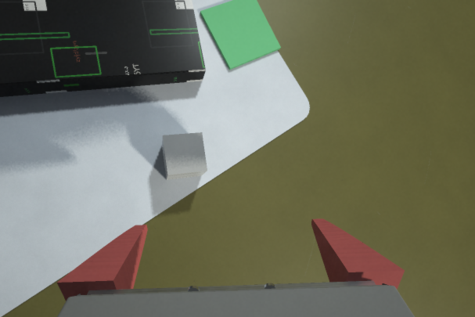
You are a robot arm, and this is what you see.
Operator: With respect to the TCP, which is closer, the cube seen at column 184, row 155 or the tile seen at column 240, row 31? Return JSON.
Robot: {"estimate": "cube"}
Operator: how much to nudge the hand left or right for the book
(in cm) A rough figure will do. Return JSON. Count right as positive.
Robot: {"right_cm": -11}
Operator: Should the hand be moved left or right to match up with the spot at column 372, row 64? Return JSON.
Robot: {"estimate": "right"}
Operator: How far should you strafe to line up with the spot at column 462, row 138? (in cm) A rough figure will do. Return JSON. Use signs: + is right.
Robot: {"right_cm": 29}
Operator: Lining up with the spot at column 405, row 112 — what's the left/right and up/down move for the gripper? (in cm) A rough figure will do. Return JSON. Use signs: + is right and down.
Robot: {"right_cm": 21, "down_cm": -3}
Operator: How much distance separates the camera from the book? (in cm) A rough figure will do. Return JSON.
Robot: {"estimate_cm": 22}
